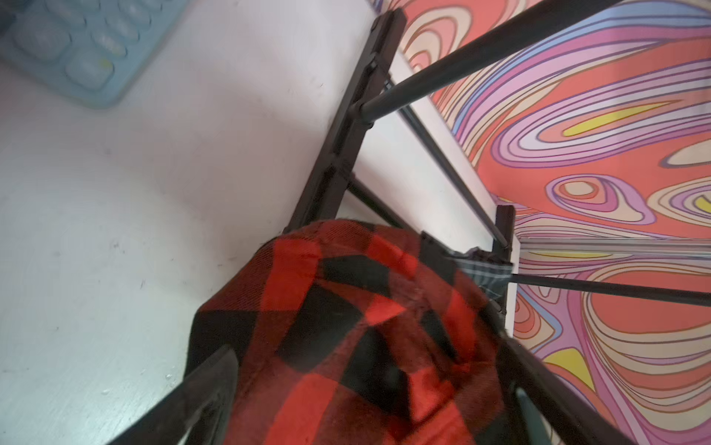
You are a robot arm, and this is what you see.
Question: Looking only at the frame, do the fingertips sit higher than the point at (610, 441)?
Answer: Yes

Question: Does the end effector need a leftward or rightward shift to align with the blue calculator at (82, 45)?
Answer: Left

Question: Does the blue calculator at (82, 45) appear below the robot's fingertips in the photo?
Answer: No

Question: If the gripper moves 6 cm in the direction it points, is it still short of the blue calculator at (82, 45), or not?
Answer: Yes

